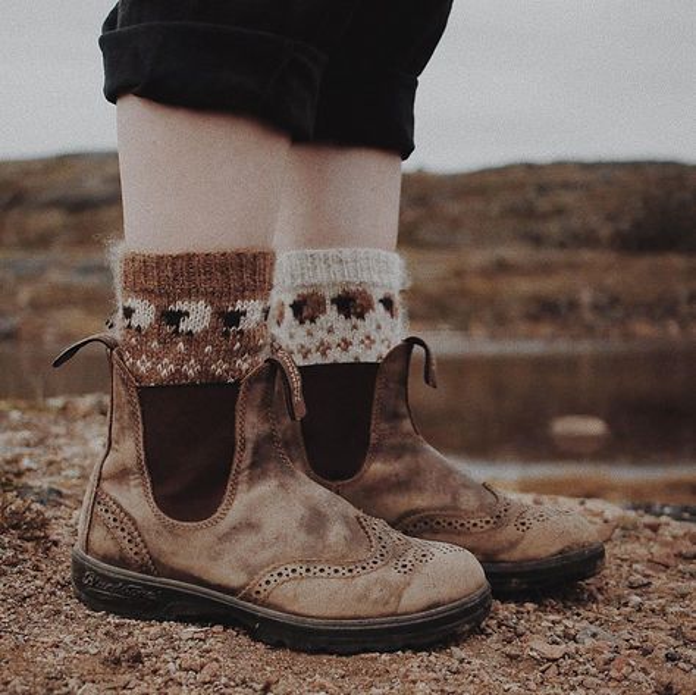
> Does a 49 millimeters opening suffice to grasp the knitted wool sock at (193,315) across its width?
no
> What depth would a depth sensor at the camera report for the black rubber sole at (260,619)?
886 millimeters
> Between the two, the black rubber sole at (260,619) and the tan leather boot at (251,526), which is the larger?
the tan leather boot
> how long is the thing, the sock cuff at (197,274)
99 millimeters
